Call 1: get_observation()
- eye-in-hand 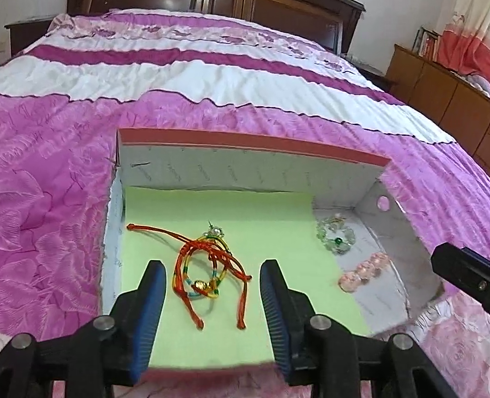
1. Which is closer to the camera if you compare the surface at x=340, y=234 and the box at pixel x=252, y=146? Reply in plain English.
Comparing the surface at x=340, y=234 and the box at pixel x=252, y=146, the smaller distance from the camera belongs to the box at pixel x=252, y=146.
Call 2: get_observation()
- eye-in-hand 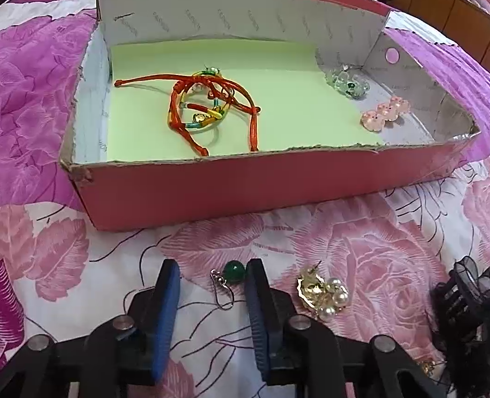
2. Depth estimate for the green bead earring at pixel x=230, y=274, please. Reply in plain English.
Judging by eye, the green bead earring at pixel x=230, y=274 is 0.119 m from the camera.
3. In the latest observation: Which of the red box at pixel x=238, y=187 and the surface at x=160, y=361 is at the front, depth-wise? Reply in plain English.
Of the surface at x=160, y=361 and the red box at pixel x=238, y=187, the one nearer the lens is the surface at x=160, y=361.
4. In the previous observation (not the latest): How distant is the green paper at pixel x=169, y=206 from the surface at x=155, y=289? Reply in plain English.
The distance of the surface at x=155, y=289 from the green paper at pixel x=169, y=206 is about 0.155 m.
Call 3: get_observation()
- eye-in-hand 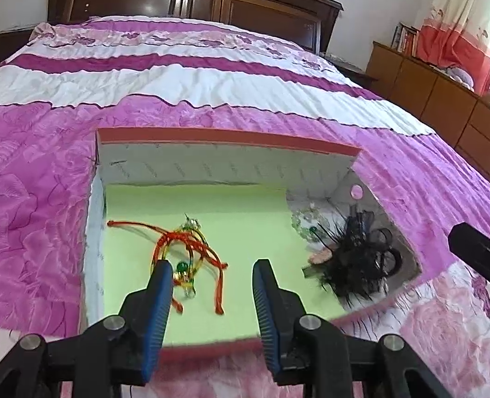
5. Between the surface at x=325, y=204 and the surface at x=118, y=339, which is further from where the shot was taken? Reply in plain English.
Between the surface at x=118, y=339 and the surface at x=325, y=204, the object deeper in the scene is the surface at x=325, y=204.
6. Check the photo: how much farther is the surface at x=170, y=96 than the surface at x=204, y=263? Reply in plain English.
Relative to the surface at x=204, y=263, the surface at x=170, y=96 is further back by 0.252 m.
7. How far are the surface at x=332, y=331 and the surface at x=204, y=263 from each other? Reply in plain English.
Measured in 3D, the distance from the surface at x=332, y=331 to the surface at x=204, y=263 is 0.170 m.
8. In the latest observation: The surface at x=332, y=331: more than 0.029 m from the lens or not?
yes
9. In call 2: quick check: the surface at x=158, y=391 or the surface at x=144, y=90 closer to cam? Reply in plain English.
Comparing how far the surface at x=158, y=391 and the surface at x=144, y=90 are from the camera, the nearer is the surface at x=158, y=391.
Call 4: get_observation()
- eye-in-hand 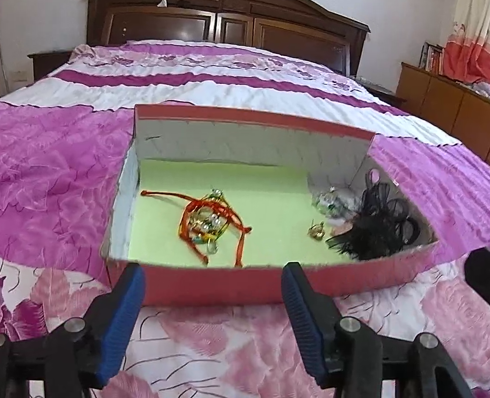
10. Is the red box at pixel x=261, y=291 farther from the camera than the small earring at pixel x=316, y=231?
no
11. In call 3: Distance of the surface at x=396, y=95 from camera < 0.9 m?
no
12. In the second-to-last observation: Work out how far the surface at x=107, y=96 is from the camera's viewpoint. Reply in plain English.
The depth of the surface at x=107, y=96 is 0.456 m.
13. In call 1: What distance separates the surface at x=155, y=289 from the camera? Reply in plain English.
The depth at the surface at x=155, y=289 is 0.098 m.
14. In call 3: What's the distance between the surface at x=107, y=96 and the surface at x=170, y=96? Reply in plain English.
The real-world distance between the surface at x=107, y=96 and the surface at x=170, y=96 is approximately 0.122 m.
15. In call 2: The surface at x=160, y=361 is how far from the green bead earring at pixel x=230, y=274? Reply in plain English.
From the green bead earring at pixel x=230, y=274 to the surface at x=160, y=361 it is 0.056 m.
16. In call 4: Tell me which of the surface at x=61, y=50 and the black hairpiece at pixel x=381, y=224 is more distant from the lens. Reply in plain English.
When the surface at x=61, y=50 and the black hairpiece at pixel x=381, y=224 are compared by camera distance, the farther is the surface at x=61, y=50.
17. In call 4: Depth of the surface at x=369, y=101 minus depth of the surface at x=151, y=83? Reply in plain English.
Measured from the camera, the surface at x=369, y=101 sits behind the surface at x=151, y=83 by 0.418 m.
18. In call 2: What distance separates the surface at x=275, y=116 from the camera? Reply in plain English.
From where the picture was taken, the surface at x=275, y=116 is about 0.192 m away.
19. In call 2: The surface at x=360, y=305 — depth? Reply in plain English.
The surface at x=360, y=305 has a depth from the camera of 0.120 m.
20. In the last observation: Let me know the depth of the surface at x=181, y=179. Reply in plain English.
From the lens, the surface at x=181, y=179 is about 0.289 m away.
